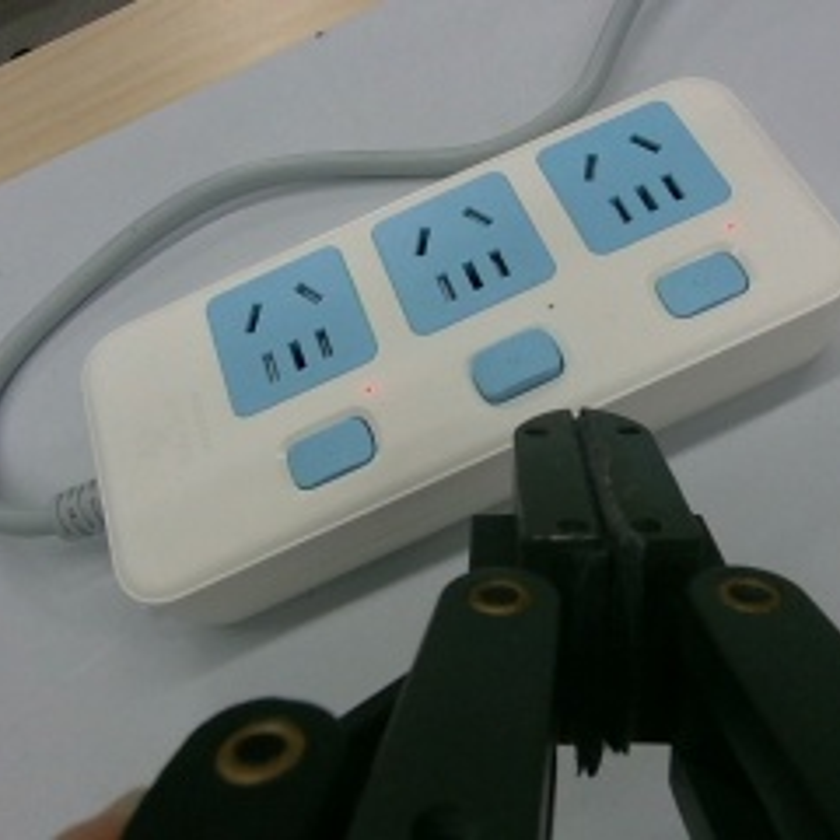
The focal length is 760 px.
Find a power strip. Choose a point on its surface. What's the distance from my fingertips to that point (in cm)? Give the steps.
Where the fingertips would meet: at (579, 471), depth: about 11.4 cm
Power strip: at (614, 271), depth: about 16.2 cm
Forward = object depth - fingertip depth = 16.2 - 11.4 = 4.8 cm
Right of the fingertips: about 1.2 cm
Down from the fingertips: about -3.9 cm
Distance = sqrt(forward^2 + right^2 + down^2) = sqrt(4.8^2 + 1.2^2 + (-3.9)^2) = 6.3 cm
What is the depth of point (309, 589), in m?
0.17
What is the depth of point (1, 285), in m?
0.23
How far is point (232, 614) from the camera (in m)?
0.16
